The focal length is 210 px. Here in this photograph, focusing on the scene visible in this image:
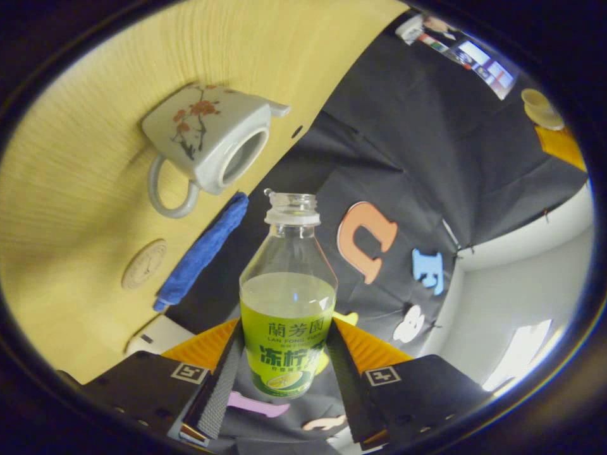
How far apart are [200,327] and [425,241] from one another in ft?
3.994

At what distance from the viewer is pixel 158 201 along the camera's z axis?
0.319 feet

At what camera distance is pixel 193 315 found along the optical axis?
511 mm

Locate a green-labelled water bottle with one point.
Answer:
(289,316)

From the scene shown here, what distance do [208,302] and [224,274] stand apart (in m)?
0.116

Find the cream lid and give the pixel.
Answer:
[540,109]

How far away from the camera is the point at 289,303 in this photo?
101mm

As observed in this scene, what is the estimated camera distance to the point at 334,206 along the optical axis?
31.45 inches

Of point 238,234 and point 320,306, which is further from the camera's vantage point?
point 238,234

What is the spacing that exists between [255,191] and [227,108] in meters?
0.614

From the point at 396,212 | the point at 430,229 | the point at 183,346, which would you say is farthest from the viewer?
the point at 430,229

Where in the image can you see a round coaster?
[145, 264]

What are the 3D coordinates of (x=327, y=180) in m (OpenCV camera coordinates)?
(0.102, -0.220, 0.816)

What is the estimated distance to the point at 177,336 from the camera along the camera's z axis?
39.5 cm

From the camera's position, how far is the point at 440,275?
3.606 ft

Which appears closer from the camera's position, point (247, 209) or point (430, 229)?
point (247, 209)

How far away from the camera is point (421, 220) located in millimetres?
1059

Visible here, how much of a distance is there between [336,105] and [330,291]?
1012mm

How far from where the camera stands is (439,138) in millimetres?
694

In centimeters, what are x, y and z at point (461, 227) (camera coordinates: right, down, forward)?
(110.8, -1.2, 110.2)
